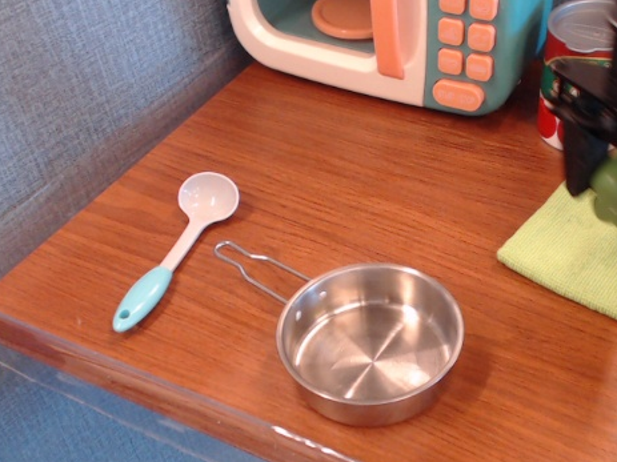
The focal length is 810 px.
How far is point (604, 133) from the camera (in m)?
0.407
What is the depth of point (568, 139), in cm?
41.4
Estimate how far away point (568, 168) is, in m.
0.428
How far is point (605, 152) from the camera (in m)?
0.436
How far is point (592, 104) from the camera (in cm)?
40.7
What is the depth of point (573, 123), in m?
0.405
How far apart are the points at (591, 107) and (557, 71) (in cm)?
2.5
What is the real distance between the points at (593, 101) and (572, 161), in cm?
3.3
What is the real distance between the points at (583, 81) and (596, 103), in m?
0.019
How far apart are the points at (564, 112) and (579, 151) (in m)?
0.022
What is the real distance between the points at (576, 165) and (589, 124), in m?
0.024
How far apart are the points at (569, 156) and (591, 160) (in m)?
0.015
